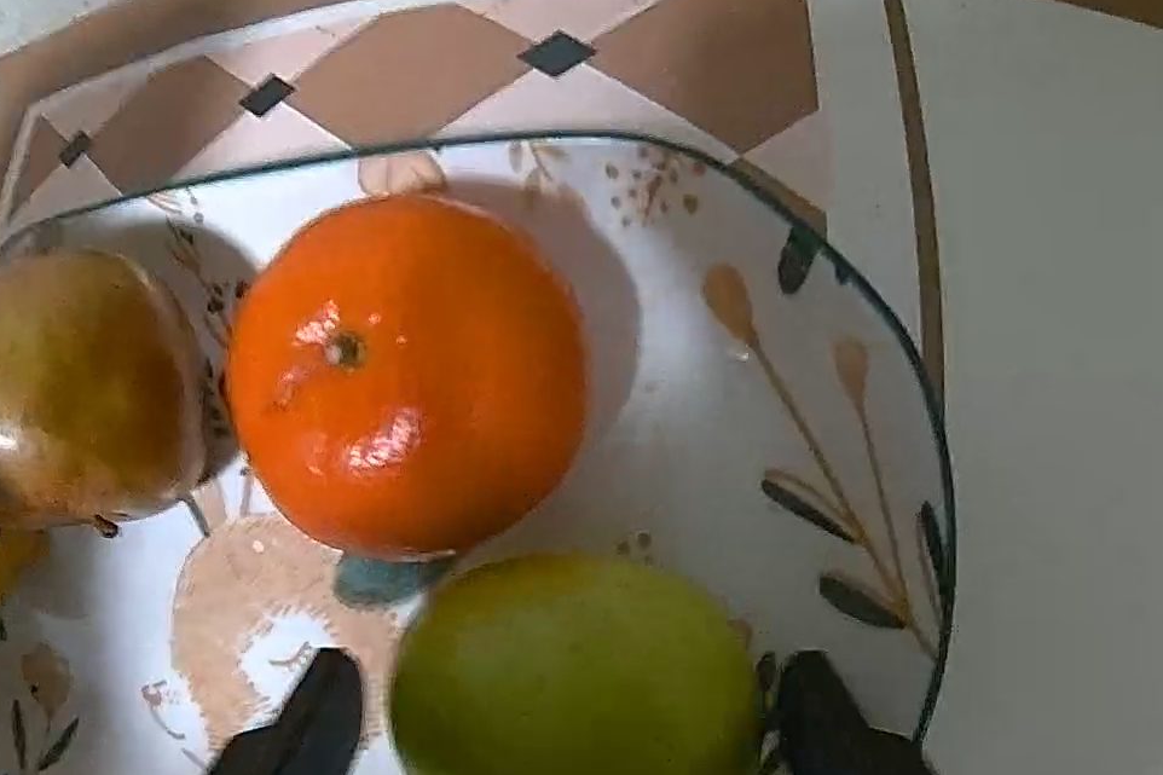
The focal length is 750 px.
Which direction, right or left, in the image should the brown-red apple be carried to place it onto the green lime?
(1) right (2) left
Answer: 1
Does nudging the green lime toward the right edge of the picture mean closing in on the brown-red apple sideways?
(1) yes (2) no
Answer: 2
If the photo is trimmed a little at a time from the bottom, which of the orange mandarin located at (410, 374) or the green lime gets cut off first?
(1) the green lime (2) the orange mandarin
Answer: 1
